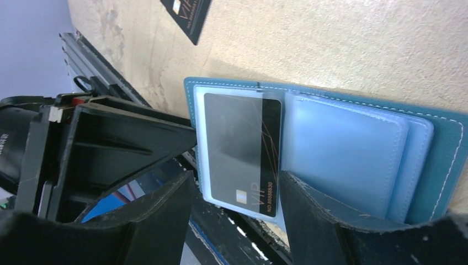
Prompt: Exercise: find the lateral displacement from the fingertips to the single black card @ <188, 16>. Give it in centimetres. Tell me briefly.
Response: For the single black card @ <188, 16>: 3.8cm left.

Prompt: How far ahead along the tool axis is the black credit card @ <237, 149> from the TCP, in centimetres? Tell me briefly.
Response: Around 2.3cm to go.

Prompt: How much further along its pointing direction must the tool tip go to reach the level of the single black card @ <188, 16>, in centimetres? Tell me briefly.
Response: Approximately 11.6cm.

